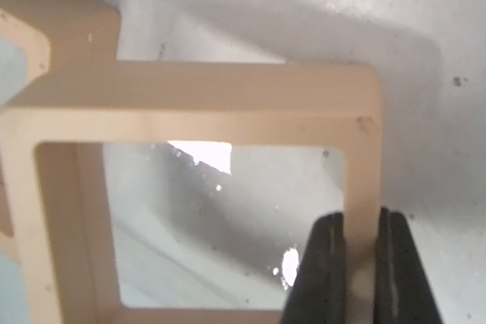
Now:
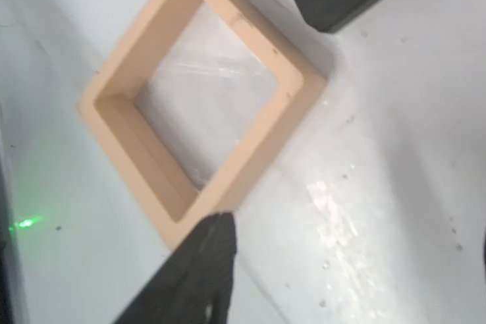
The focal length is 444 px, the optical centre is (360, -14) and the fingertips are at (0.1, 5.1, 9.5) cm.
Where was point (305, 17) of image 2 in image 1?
out of view
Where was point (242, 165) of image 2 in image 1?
[39, 161]
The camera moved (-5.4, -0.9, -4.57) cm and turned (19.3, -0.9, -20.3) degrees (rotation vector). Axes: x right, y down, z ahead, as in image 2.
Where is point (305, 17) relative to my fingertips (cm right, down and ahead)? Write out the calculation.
Same point in image 1: out of view, so can't triangulate
Estimated depth ~ 14.3 cm
Right of the camera = (x - centre x) * depth / focal length = (305 - 360) * 14.3 / 444 = -1.8 cm
Down from the camera = (y - centre y) * depth / focal length = (17 - (-14)) * 14.3 / 444 = 1.0 cm
Offset = (right, down, depth) - fingertips = (-1.8, 1.0, 14.3) - (0.1, 5.1, 9.5) = (-1.9, -4.1, 4.8) cm
Is that point where the fingertips would close? no
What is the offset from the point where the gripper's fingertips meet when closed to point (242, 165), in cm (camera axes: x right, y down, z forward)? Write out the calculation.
Same point in image 1: (39, 161)
Lens distortion: small
With the camera's turn undone = (39, 161) rotated by (-19.3, 0.9, 20.3) degrees = (-77, 205)
Disparity in x = -77 - 242 = -319 px
Pixels from centre = -77 - 360 = -437 px
Depth = (focal length * move right - pixels from centre * move ahead) / disparity = (444 * (-5.4) - (-437) * (-4.57)) / (-319) = (-2397.6 - 1997.09) / (-319) = -4394.69 / (-319) = 13.8 cm
Right of the camera ~ -3.7 cm
Down from the camera ~ 5.2 cm
Offset = (right, down, depth) - fingertips = (-3.7, 5.2, 13.8) - (0.1, 5.1, 9.5) = (-3.8, 0.1, 4.3) cm
Is that point where the fingertips would close? no
